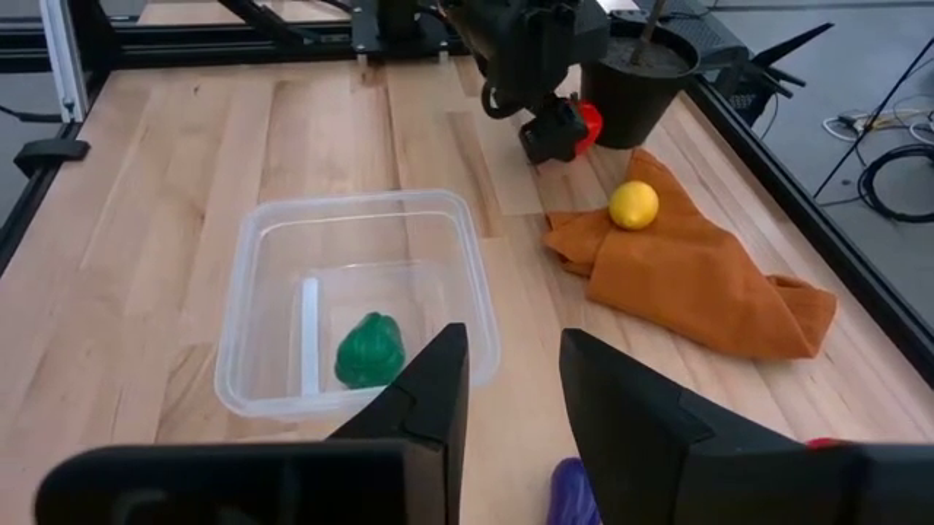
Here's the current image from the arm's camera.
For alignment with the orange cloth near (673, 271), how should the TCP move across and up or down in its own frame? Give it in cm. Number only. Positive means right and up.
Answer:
(16, -8)
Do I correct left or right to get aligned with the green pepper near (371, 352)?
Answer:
left
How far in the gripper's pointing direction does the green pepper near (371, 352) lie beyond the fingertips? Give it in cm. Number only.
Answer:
17
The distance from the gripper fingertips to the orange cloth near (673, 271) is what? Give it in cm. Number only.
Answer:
32
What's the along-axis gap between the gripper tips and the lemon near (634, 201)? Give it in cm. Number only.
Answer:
33
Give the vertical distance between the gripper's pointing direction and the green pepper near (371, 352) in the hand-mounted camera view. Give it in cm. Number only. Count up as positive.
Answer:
-10
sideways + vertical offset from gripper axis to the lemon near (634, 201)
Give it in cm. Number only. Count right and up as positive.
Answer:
(14, -4)
